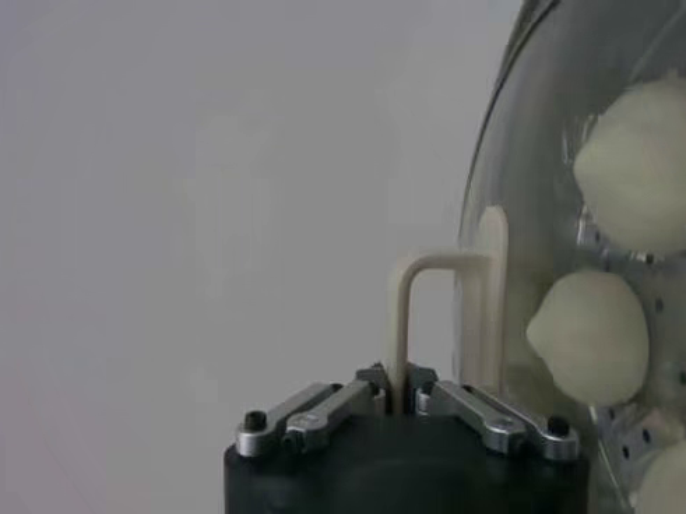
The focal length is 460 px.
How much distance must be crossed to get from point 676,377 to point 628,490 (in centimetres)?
7.2

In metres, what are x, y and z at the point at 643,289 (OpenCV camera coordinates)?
(0.157, 0.017, 0.228)

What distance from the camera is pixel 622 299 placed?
233 millimetres

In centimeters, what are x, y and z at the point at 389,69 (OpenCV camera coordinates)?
(4.9, -19.9, 48.4)

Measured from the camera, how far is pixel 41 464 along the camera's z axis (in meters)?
0.514

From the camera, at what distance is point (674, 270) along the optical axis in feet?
0.685

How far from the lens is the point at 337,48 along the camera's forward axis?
1.595 ft

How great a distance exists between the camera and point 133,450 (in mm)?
505

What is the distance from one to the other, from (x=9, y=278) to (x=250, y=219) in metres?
0.266

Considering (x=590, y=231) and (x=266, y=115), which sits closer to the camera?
(x=590, y=231)

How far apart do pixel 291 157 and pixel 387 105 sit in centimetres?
11.6

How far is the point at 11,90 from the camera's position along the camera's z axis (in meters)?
0.506

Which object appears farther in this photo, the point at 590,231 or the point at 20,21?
the point at 20,21

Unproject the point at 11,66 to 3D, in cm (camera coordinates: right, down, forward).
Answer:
(-34.6, -19.9, 50.5)

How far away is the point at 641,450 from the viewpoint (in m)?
0.224

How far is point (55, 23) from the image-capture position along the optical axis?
0.501m

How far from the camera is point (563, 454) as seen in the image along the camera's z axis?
143 mm

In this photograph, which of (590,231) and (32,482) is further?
(32,482)

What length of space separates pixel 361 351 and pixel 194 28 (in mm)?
382

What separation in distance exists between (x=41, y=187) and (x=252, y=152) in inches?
8.92

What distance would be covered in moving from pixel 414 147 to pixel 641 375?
1.076ft
